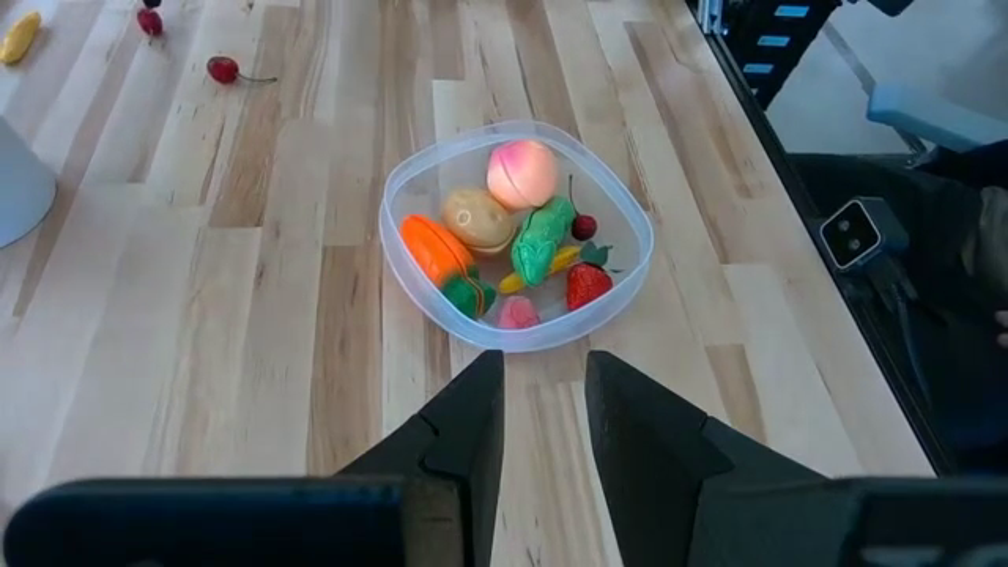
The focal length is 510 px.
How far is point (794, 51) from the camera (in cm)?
78.2
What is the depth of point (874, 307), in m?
0.401
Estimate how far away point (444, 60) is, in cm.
51.7
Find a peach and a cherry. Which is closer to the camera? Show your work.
Peach: pixel (523, 159), depth ≈ 33.8 cm
Cherry: pixel (222, 65), depth ≈ 44.8 cm
Compare the depths: 33.8 < 44.8
Closer to the camera: peach
